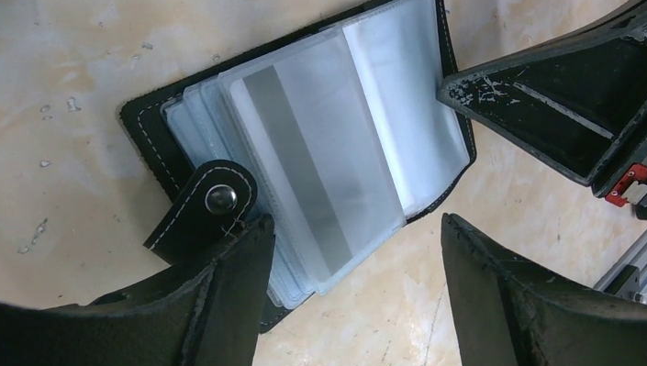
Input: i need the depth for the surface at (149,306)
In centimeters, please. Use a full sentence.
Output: The surface at (149,306) sits 6.7 cm from the camera.
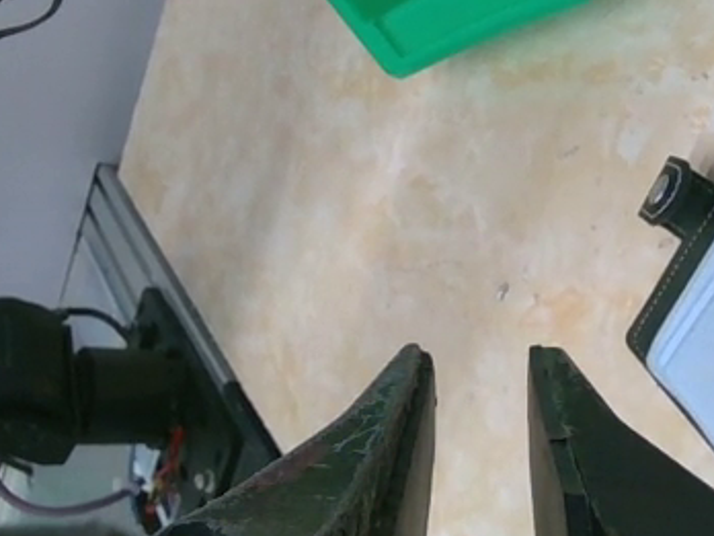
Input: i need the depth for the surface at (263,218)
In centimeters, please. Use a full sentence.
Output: The surface at (263,218) sits 56.0 cm from the camera.
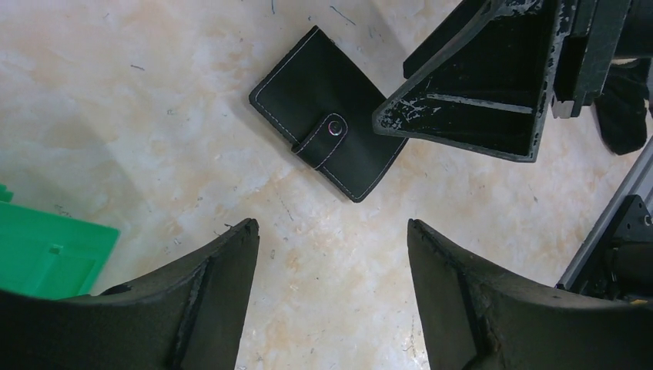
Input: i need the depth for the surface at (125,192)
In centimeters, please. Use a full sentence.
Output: The surface at (125,192) sits 18.7 cm from the camera.
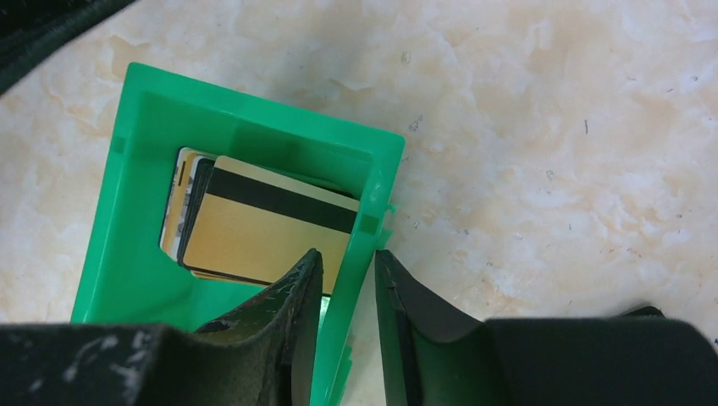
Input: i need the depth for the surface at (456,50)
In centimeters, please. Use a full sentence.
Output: The surface at (456,50) sits 20.4 cm from the camera.
